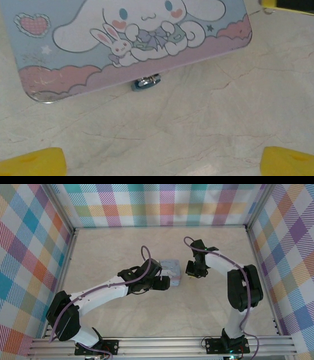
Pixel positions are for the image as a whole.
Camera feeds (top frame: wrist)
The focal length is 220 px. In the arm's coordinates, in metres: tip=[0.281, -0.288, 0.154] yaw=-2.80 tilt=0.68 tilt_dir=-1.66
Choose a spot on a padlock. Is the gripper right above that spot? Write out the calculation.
Padlock: at (147, 82)
Going straight down, the gripper lands at: (119, 130)
Error right in the picture ≈ 0.023 m
Error up in the picture ≈ 0.047 m
Picture right, in the arm's axes = (cos(yaw), sin(yaw)) = (cos(-2.80), sin(-2.80)) = (-0.942, -0.335)
Picture up, in the arm's axes = (-sin(yaw), cos(yaw)) = (0.335, -0.942)
Move = error right × picture right + error up × picture up = 0.023 × (-0.942, -0.335) + 0.047 × (0.335, -0.942) = (-0.006, -0.052) m
Goal = tip + move = (0.281, -0.288) + (-0.006, -0.052) = (0.275, -0.340) m
Distance to move = √((-0.006)² + (-0.052)²) = 0.052 m
Lined up (within 0.02 m)? 0.052 ≥ 0.02, so no
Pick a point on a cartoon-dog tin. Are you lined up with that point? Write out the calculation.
Cartoon-dog tin: at (125, 7)
Going straight down, the gripper lands at: (119, 130)
Error right in the picture ≈ -0.009 m (measured parallel to the ground, though from here the point appears right of the landing spot)
Error up in the picture ≈ 0.092 m
Picture right, in the arm's axes = (cos(yaw), sin(yaw)) = (cos(-2.80), sin(-2.80)) = (-0.942, -0.335)
Picture up, in the arm's axes = (-sin(yaw), cos(yaw)) = (0.335, -0.942)
Move = error right × picture right + error up × picture up = -0.009 × (-0.942, -0.335) + 0.092 × (0.335, -0.942) = (0.039, -0.084) m
Goal = tip + move = (0.281, -0.288) + (0.039, -0.084) = (0.320, -0.372) m
Distance to move = √(0.039² + (-0.084)²) = 0.093 m
Lined up (within 0.02 m)? 0.093 ≥ 0.02, so no
